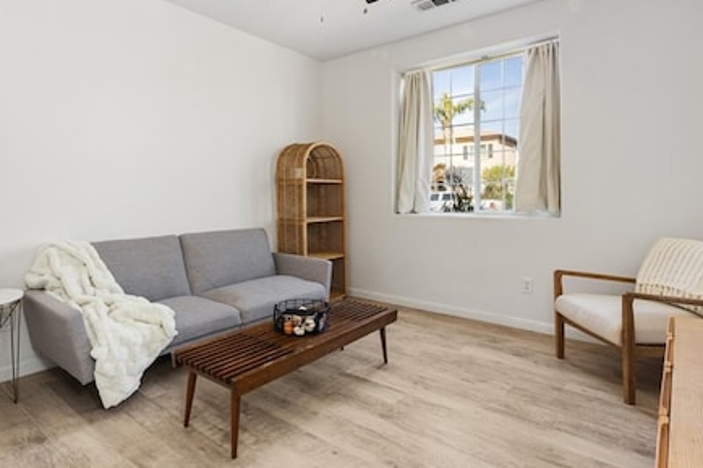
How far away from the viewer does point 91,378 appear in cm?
223

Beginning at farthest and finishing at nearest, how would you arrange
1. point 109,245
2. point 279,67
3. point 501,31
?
1. point 279,67
2. point 501,31
3. point 109,245

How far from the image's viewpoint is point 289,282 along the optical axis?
11.8ft

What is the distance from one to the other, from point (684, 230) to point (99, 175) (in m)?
4.08

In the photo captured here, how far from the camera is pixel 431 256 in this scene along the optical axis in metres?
4.27

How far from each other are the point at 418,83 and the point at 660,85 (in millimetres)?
1951

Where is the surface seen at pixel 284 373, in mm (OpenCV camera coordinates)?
(-335, 659, 2115)

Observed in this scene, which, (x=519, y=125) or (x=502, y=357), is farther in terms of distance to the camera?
(x=519, y=125)

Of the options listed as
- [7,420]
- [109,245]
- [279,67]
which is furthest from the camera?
[279,67]

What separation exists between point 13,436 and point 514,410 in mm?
2504

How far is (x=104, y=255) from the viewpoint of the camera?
2831mm

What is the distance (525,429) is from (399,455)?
68 cm

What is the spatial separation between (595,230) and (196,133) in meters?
3.30

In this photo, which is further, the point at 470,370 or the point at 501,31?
the point at 501,31

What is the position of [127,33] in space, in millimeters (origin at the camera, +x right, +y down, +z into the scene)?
(-1700, -1519, 2990)

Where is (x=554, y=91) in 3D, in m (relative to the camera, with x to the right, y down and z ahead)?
(1.63, -1.17, 3.56)

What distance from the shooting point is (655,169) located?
3186 millimetres

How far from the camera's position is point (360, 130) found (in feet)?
15.2

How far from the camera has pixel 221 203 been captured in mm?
3853

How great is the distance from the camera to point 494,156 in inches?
158

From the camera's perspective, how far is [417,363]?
9.97 feet

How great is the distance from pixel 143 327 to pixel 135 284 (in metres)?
0.64

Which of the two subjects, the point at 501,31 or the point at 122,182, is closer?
the point at 122,182
